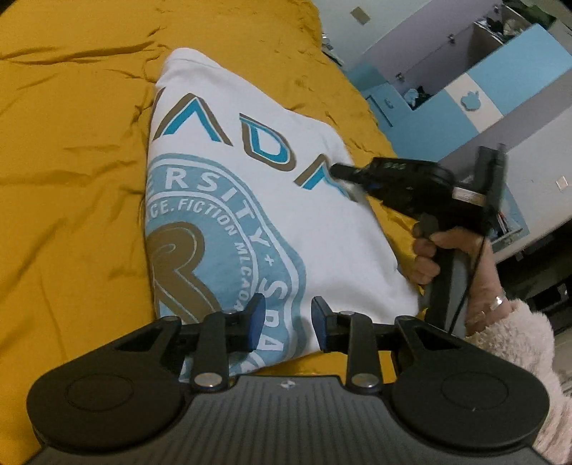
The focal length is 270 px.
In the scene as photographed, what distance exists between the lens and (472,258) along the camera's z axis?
25.9cm

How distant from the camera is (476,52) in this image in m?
1.376

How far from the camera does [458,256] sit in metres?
0.272

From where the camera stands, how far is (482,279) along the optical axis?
0.812ft

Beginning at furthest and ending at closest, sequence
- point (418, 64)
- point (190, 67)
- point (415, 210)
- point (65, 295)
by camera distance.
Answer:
1. point (418, 64)
2. point (415, 210)
3. point (190, 67)
4. point (65, 295)

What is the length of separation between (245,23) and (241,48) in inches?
11.74

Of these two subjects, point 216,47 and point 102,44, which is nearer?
point 102,44

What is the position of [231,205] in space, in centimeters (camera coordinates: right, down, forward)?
(-3.8, -2.3, 17.3)

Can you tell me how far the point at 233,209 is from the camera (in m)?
0.172

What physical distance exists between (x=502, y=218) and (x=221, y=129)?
2.018 m

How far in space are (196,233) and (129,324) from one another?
0.212ft

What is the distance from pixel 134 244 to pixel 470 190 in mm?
316

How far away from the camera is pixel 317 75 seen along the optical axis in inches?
27.52

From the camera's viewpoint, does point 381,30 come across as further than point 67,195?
Yes

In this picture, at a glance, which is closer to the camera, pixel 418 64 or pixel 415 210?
pixel 415 210

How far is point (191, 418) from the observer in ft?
0.159

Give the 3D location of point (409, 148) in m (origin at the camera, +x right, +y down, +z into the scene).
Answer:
(0.804, -0.615, 1.602)

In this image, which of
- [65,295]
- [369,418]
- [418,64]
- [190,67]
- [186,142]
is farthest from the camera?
[418,64]

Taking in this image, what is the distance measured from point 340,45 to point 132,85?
219.3 centimetres

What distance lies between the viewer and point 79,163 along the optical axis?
14.4 cm

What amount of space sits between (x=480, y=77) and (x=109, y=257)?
194.5 centimetres

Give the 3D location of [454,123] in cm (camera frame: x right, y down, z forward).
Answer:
(103.1, -72.4, 132.5)

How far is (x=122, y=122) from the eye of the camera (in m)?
0.188
